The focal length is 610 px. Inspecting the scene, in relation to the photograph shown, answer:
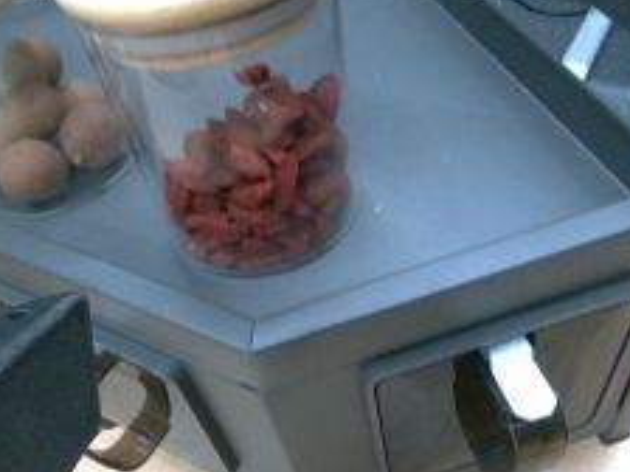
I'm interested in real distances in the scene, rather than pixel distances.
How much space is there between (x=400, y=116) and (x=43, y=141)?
0.124m

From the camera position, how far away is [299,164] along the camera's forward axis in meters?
0.161

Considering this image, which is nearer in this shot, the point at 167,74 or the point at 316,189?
the point at 167,74

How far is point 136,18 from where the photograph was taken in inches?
4.89

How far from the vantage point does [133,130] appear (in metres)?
0.157

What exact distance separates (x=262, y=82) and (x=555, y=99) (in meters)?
0.121

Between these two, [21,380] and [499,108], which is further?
[499,108]

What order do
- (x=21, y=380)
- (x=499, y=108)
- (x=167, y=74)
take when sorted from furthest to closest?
(x=499, y=108)
(x=167, y=74)
(x=21, y=380)

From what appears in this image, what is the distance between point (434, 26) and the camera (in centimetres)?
27.2

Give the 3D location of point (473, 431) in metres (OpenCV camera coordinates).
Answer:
(0.053, 0.066, 0.200)

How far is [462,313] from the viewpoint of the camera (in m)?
0.157

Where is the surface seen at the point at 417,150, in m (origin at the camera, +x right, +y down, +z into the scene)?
(0.036, -0.029, 0.215)

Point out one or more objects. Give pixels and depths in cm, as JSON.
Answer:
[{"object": "drawer handle", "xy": [507, 414], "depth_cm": 16.4}, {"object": "dark cabinet", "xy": [507, 287], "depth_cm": 15.6}]

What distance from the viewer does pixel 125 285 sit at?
0.535 feet

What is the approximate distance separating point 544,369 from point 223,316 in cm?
10.0

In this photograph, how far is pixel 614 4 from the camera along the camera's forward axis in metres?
0.173

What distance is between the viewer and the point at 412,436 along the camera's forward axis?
0.626 ft

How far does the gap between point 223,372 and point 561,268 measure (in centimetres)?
9.2
